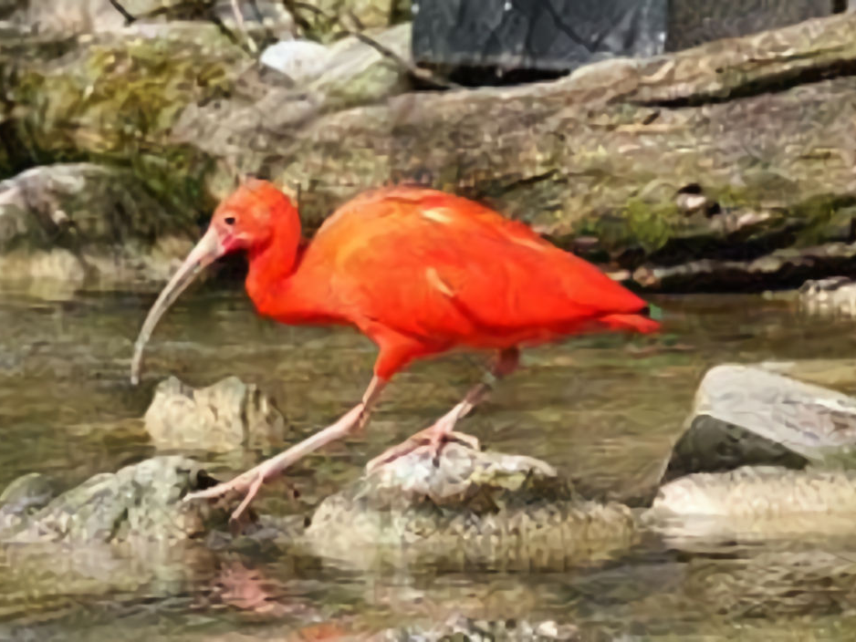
what depth is the scarlet ibis at
(Unit: cm)
137
how long is the thing, the wet rock seen at (x=464, y=515)
(Unit: cm)
27
Depth to the wet rock seen at (x=464, y=515), please. (Unit: cm)
137
